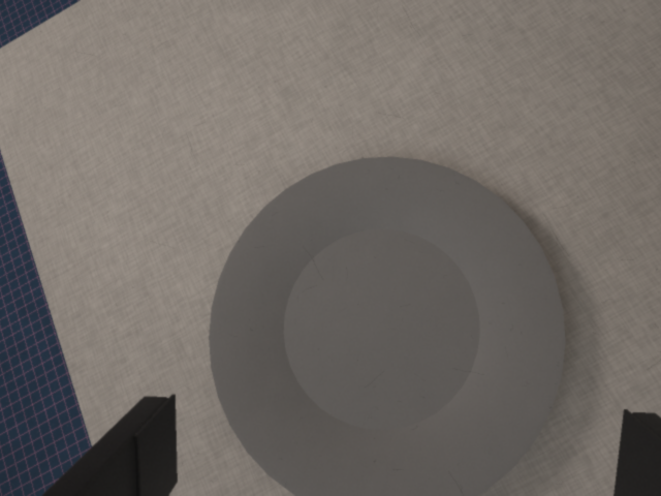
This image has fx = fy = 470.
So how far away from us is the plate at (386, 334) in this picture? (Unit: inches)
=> 11.8 in.
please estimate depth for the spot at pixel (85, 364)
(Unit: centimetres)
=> 35.1 cm.
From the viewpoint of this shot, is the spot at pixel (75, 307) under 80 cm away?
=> Yes.
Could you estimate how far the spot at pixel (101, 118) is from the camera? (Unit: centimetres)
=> 39.8 cm.
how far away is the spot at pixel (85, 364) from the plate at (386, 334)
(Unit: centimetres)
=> 22.0 cm.
